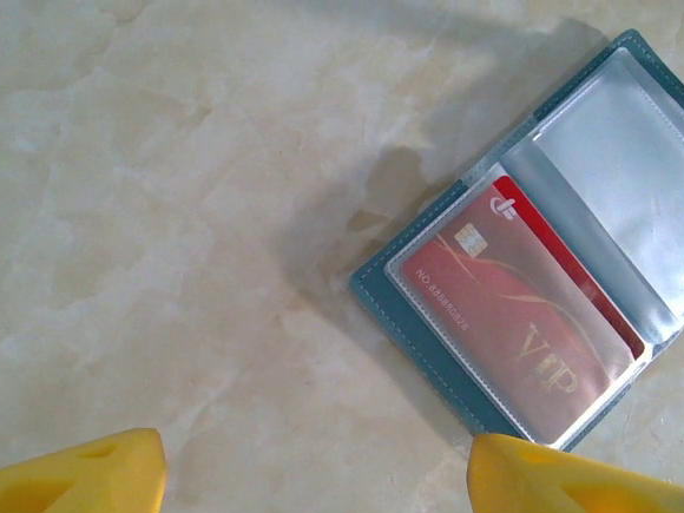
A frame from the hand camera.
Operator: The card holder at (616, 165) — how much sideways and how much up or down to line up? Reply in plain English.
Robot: That's 116 mm to the right and 36 mm up.
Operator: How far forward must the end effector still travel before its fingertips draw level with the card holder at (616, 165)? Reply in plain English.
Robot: About 113 mm.
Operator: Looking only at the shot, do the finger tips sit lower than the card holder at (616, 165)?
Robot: Yes.
